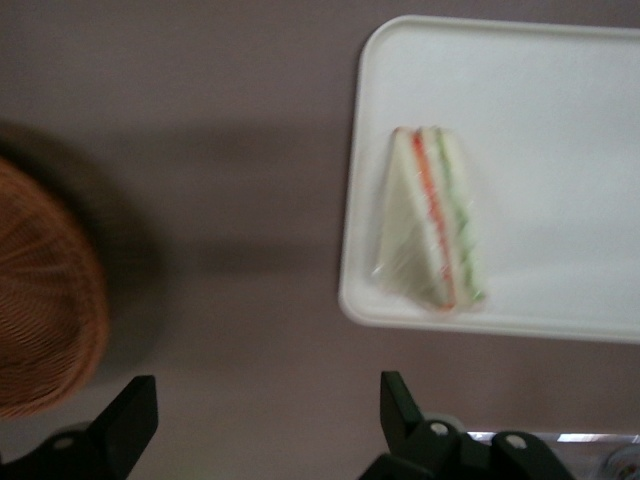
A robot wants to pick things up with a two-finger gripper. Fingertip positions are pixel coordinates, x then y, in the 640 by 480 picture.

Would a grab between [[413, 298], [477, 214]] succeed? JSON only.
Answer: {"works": false, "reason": "slips"}

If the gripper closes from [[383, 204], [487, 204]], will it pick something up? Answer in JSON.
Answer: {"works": true}

